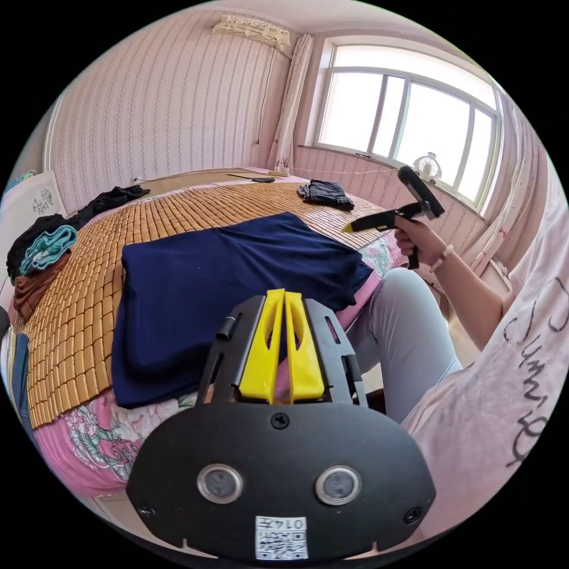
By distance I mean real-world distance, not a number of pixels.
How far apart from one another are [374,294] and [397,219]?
283mm

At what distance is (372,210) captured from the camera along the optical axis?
100.4 cm

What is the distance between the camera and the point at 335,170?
1.86m

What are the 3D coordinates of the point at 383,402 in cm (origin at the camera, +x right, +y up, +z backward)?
(32.3, -37.6, -42.8)

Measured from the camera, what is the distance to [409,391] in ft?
0.97

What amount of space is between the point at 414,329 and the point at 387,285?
0.511 ft

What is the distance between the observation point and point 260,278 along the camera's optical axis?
31.0 centimetres

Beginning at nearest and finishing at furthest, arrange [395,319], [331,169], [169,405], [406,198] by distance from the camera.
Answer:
[169,405] → [395,319] → [406,198] → [331,169]

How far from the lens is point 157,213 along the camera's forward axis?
54.5 centimetres

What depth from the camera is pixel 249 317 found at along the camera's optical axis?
93 mm

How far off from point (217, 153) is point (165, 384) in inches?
103.00

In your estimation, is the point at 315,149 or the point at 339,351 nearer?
the point at 339,351

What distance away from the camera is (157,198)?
2.341 ft

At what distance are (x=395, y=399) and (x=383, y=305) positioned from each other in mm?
270

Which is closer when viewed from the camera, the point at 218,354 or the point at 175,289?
the point at 218,354

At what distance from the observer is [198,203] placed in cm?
64.7

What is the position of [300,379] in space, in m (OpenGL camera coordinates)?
(0.006, -0.038, -0.065)

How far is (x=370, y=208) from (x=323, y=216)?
2.057ft

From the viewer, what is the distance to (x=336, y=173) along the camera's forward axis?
1880 mm

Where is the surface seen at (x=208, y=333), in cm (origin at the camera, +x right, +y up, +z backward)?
(-10.9, -6.1, -21.3)

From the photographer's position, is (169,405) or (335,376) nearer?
(335,376)

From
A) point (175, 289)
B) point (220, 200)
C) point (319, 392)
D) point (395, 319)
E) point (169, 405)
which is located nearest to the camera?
point (319, 392)

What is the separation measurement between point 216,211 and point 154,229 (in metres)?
0.25
